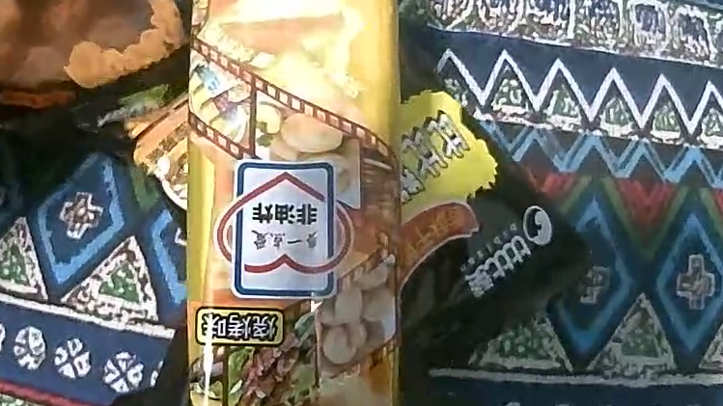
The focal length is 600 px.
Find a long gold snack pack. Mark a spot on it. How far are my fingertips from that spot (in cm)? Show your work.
Where the fingertips would meet: pixel (293, 362), depth ≈ 12.9 cm
Long gold snack pack: pixel (294, 55), depth ≈ 10.8 cm
Forward = object depth − fingertip depth = 10.8 − 12.9 = -2.1 cm
Right of the fingertips ≈ 0.0 cm
Down from the fingertips ≈ -6.3 cm
Total distance = √(forward² + right² + down²) = √((-2.1)² + 0.0² + (-6.3)²) = 6.6 cm
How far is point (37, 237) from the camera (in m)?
0.16
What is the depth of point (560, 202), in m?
0.16
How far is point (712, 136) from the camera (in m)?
0.15
